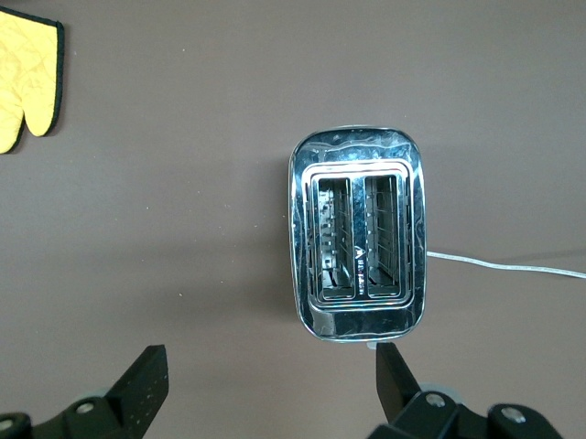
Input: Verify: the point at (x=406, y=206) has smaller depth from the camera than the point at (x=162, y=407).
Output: yes
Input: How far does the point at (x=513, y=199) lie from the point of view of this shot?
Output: about 0.567 metres
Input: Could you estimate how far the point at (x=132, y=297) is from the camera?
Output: about 0.593 metres
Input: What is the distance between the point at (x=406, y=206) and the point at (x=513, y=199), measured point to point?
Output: about 0.282 metres
